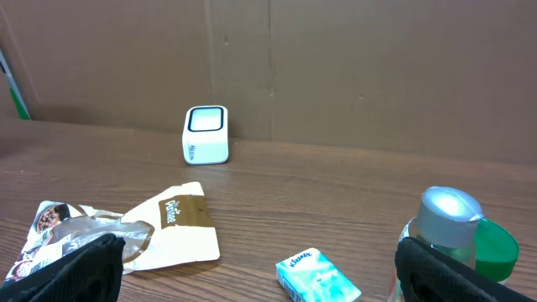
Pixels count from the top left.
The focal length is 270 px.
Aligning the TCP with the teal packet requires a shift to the right.
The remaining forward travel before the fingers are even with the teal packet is 117 millimeters.
